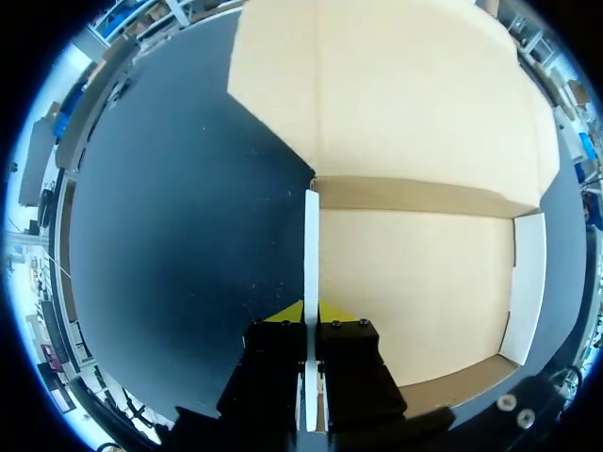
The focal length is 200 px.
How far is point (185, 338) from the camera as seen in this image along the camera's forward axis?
12.8 centimetres

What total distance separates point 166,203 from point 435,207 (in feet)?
0.714

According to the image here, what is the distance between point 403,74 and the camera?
13.0 centimetres

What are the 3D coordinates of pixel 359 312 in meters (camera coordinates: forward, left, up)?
(0.118, -0.031, -0.051)

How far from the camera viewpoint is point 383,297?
0.387 ft

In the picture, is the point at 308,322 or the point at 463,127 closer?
the point at 308,322

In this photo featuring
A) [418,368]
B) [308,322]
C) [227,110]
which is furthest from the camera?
[227,110]

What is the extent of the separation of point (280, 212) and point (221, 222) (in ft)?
0.148

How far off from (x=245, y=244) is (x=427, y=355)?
163 millimetres

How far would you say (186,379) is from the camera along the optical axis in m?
0.125

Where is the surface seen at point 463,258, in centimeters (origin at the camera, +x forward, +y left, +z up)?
(11.6, -11.5, -1.9)

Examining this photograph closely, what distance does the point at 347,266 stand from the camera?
12.1 centimetres

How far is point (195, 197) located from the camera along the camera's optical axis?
5.48 inches

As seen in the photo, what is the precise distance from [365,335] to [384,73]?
0.204m

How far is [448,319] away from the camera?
116 millimetres

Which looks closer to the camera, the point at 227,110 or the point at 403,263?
the point at 403,263

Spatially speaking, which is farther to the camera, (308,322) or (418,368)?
(418,368)

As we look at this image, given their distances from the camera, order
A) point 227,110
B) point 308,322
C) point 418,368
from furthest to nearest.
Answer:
point 227,110
point 418,368
point 308,322

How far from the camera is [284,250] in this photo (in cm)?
12.8

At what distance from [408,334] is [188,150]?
9.27 inches

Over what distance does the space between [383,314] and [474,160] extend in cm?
15.0

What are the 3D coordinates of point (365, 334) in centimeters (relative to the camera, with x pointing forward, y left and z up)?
(7.1, -2.2, -4.1)

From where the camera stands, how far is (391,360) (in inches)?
4.51
